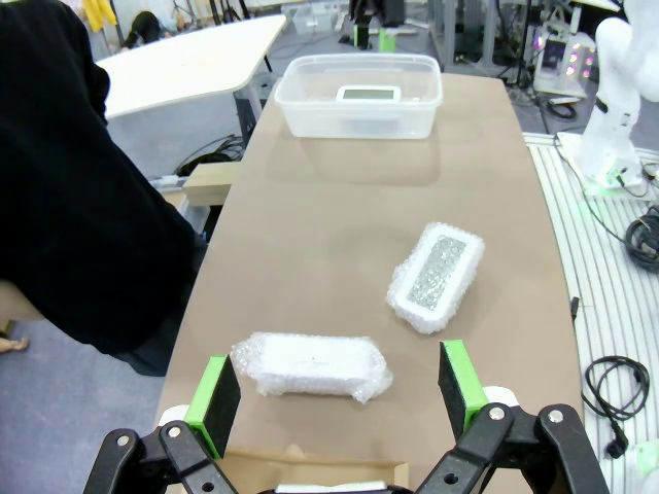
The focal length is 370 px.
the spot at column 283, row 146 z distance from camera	0.76 meters
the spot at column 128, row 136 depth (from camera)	2.51 meters
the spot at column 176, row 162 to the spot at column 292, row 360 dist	2.15 meters
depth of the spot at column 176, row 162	2.21 meters
